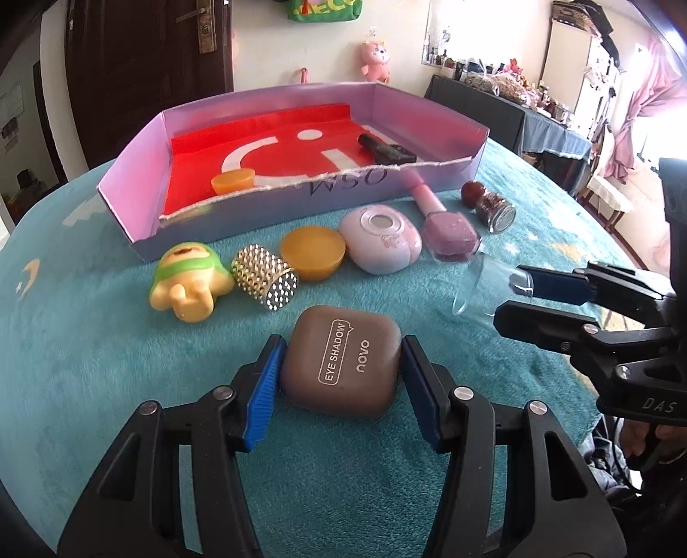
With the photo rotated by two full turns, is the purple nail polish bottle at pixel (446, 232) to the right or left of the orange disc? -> Right.
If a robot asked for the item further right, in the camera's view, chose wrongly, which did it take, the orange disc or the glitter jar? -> The orange disc.
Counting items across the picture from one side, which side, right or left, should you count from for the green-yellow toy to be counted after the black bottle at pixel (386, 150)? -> Right.
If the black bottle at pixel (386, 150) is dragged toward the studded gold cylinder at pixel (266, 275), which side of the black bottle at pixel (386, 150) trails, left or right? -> Right.
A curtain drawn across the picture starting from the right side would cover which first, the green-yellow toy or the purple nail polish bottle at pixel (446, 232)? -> The purple nail polish bottle.
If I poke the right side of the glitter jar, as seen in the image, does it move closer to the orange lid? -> Yes.
